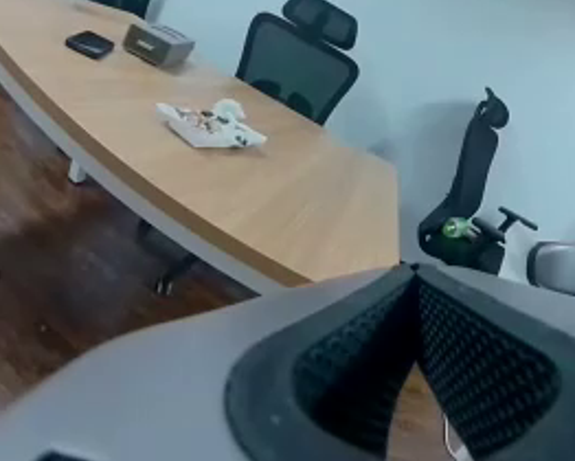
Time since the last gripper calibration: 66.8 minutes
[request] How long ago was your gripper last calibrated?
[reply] 66.8 minutes ago
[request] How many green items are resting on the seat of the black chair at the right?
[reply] One
[request] Checking: how far is the spot at pixel (312, 325) from my camera right now?
[reply] around 0.083m
[request] distance camera the spot at pixel (352, 238)
[reply] around 0.506m
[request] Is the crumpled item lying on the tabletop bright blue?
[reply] No, the crumpled item on the tabletop is mostly white.
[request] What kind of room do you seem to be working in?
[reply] Office
[request] what is distance of the spot at pixel (527, 279) to the camera
[reply] around 0.140m
[request] Compute the depth of the spot at (211, 124) in camera coordinates.
[reply] around 0.545m
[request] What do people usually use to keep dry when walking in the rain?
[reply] An umbrella or raincoat
